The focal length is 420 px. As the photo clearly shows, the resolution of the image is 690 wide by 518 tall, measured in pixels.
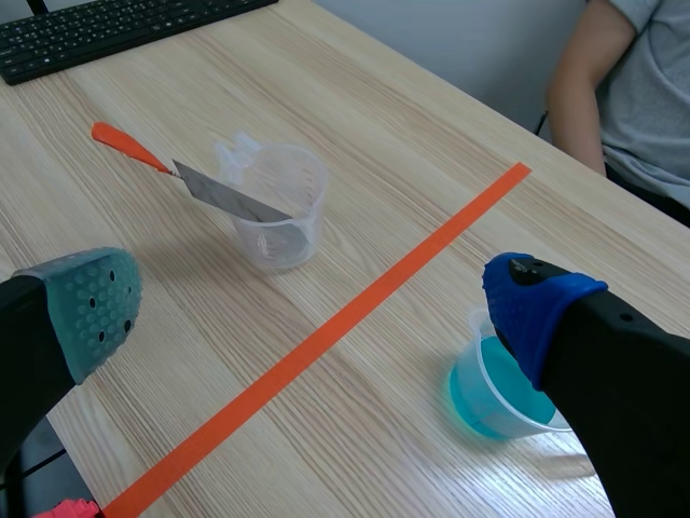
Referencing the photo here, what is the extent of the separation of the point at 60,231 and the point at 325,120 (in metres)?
0.32

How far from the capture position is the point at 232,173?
367 mm

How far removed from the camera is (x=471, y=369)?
0.30m

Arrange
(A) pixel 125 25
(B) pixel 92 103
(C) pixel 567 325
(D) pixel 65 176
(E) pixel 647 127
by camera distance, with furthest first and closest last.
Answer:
1. (E) pixel 647 127
2. (A) pixel 125 25
3. (B) pixel 92 103
4. (D) pixel 65 176
5. (C) pixel 567 325

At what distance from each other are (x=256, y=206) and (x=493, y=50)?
781mm

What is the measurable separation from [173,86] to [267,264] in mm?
314

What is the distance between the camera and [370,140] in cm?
51.8

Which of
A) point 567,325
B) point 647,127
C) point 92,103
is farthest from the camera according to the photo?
point 647,127

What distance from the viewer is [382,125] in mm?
535

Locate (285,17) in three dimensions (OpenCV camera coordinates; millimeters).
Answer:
(-105, -377, 662)

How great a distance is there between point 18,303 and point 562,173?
55.3cm

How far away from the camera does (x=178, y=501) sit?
29.2 cm

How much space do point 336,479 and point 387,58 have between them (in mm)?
557

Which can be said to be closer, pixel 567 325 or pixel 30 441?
pixel 567 325

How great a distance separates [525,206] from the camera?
47.8cm

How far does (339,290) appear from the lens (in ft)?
1.30

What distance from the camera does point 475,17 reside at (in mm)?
851

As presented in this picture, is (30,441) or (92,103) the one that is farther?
(92,103)

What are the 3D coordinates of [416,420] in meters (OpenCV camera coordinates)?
(0.052, 0.131, 0.337)

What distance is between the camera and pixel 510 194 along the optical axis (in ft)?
1.59

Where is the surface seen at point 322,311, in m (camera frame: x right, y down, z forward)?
(-0.026, 0.050, 0.384)

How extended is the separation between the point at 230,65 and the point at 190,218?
0.27m

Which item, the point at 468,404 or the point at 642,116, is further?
the point at 642,116
